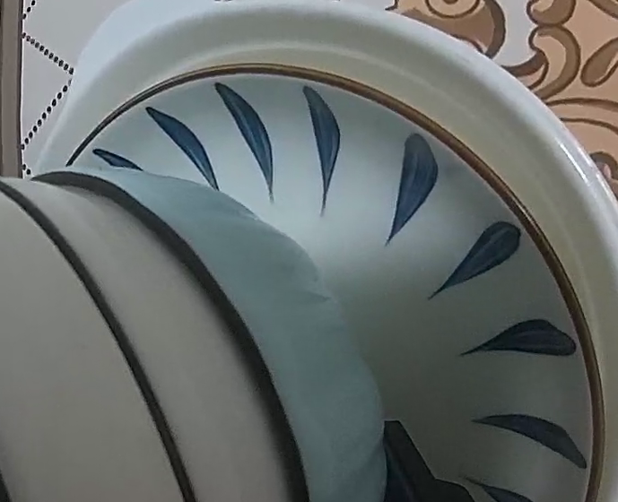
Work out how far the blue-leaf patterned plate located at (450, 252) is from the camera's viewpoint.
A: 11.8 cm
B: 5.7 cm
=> A: 11.8 cm
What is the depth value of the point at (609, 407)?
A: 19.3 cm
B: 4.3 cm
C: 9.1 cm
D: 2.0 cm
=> C: 9.1 cm
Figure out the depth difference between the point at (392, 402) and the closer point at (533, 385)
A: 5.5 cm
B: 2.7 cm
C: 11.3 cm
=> B: 2.7 cm
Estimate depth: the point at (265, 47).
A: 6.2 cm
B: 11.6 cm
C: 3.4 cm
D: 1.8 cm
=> B: 11.6 cm
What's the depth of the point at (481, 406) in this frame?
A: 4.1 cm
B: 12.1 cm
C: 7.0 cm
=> B: 12.1 cm
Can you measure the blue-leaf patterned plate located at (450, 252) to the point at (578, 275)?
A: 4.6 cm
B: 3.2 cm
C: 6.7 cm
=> B: 3.2 cm
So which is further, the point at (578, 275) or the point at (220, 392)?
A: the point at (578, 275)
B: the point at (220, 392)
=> A: the point at (578, 275)
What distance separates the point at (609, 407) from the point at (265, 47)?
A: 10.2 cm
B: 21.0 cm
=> A: 10.2 cm
